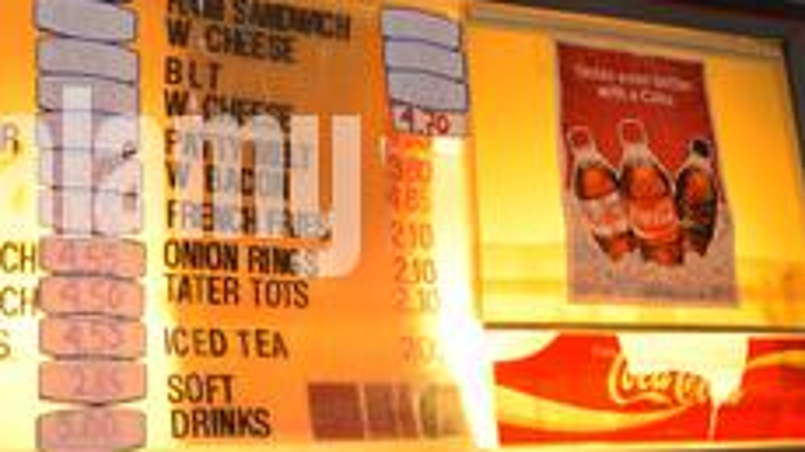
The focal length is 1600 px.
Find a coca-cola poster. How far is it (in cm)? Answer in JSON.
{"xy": [642, 180], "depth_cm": 204.3}
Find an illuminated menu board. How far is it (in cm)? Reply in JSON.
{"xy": [134, 218], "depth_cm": 175.1}
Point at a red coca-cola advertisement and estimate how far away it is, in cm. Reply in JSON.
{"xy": [659, 387], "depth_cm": 196.8}
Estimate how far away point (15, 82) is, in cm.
173.4
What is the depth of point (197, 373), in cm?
174.1
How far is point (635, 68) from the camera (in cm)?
208.2
